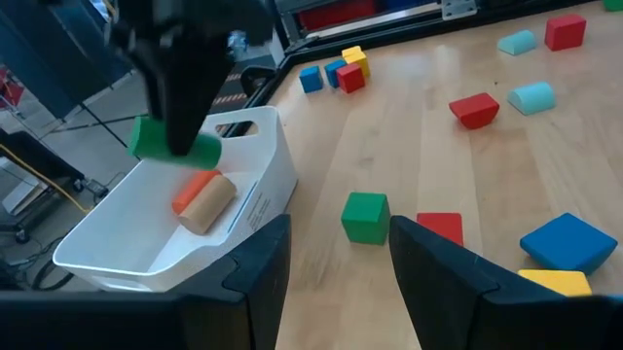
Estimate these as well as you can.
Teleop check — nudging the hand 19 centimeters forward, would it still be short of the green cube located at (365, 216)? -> Nope
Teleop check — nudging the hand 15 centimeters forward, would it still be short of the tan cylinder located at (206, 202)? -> Yep
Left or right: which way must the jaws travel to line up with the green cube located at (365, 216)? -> right
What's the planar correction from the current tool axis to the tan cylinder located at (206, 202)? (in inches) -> Move the gripper 4.7 inches left and 3.0 inches down.
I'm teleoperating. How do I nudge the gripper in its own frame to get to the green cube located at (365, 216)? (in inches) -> The TCP reaches the green cube located at (365, 216) after a tool-frame translation of 1.1 inches right, 2.1 inches down and 4.7 inches forward.
